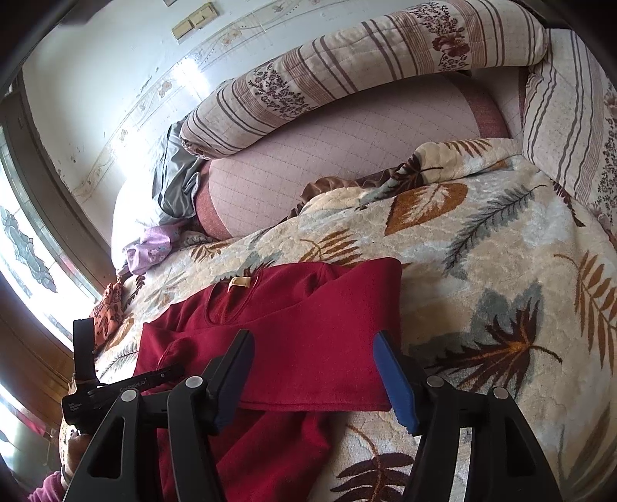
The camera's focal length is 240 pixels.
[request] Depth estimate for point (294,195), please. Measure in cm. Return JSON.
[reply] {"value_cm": 48.9}
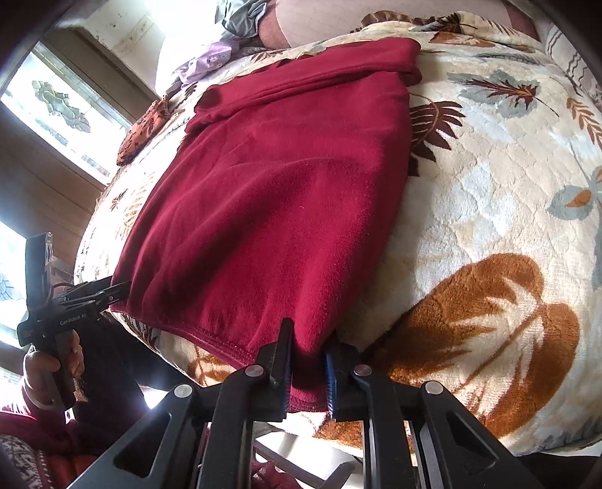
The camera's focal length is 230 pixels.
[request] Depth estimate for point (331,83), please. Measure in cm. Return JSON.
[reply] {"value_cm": 21.9}
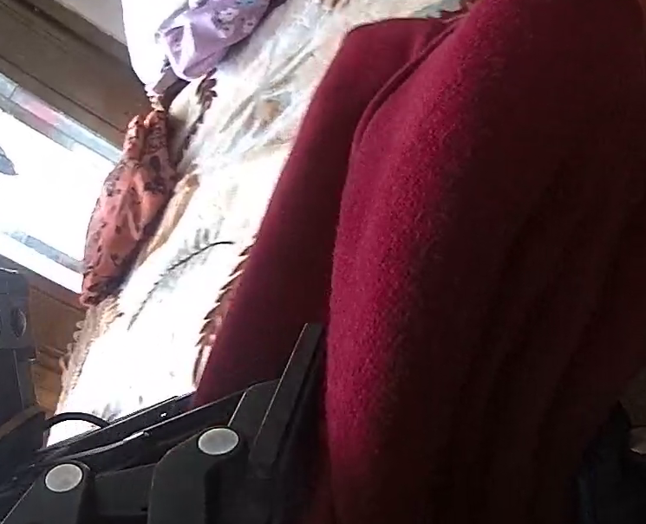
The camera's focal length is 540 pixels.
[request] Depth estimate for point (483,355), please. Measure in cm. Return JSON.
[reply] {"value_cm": 8.1}
